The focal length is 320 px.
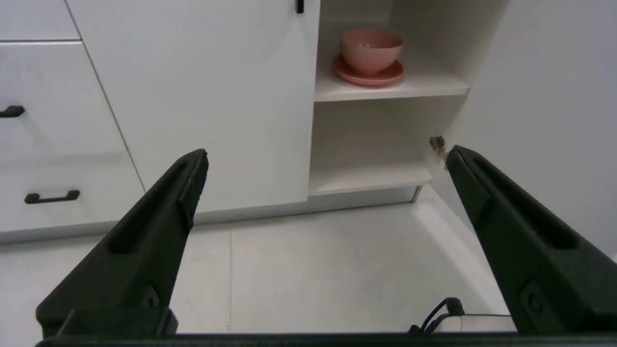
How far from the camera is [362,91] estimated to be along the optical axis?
655 mm

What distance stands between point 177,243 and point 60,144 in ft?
2.175

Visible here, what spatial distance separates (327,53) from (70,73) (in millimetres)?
540

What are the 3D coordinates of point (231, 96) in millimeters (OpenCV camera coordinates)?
(-141, -153, 588)

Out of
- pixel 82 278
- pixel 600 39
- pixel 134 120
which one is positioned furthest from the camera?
pixel 134 120

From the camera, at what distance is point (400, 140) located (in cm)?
95.9

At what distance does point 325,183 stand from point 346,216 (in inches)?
5.50

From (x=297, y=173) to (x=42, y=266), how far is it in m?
0.653

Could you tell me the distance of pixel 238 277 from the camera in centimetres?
75.4

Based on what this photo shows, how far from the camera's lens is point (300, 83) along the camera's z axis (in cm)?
59.1

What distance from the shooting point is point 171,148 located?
0.640m

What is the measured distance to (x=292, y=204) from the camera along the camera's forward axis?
2.840ft

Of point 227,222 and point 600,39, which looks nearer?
point 600,39

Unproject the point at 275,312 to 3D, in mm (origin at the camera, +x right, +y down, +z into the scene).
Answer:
(-72, 296, 698)

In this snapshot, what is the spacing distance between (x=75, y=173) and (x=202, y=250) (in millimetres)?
324

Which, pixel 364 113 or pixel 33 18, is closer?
pixel 33 18

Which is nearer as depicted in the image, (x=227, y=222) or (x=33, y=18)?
(x=33, y=18)

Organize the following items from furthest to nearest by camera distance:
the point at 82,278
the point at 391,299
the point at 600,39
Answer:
the point at 391,299 > the point at 600,39 > the point at 82,278

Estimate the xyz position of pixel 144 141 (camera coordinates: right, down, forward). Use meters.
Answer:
(-0.323, -0.075, 0.620)

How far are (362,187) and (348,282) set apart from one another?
9.45 inches

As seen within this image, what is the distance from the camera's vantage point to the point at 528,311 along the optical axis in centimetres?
8.3

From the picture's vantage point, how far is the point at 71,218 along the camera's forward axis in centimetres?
71.9

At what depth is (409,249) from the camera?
83.7cm
